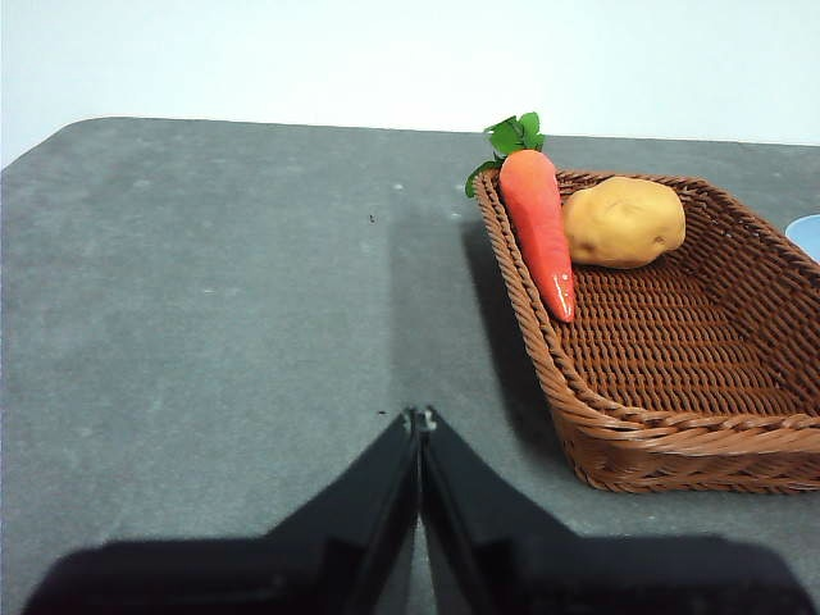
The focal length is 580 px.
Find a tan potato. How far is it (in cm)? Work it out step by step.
Position in the image: (622, 223)
Endpoints: (623, 177), (623, 268)
Apparent size = 268 − 177 = 91 px
Actual size ≈ 6.6 cm
Distance from the camera = focal length × actual size / apparent size = 580 × 6.6 / 91 = 42.1 cm
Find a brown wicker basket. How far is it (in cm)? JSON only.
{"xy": [682, 377], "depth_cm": 33.0}
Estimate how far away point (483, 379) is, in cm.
32.7
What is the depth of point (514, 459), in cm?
28.0
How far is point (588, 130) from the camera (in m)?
0.76
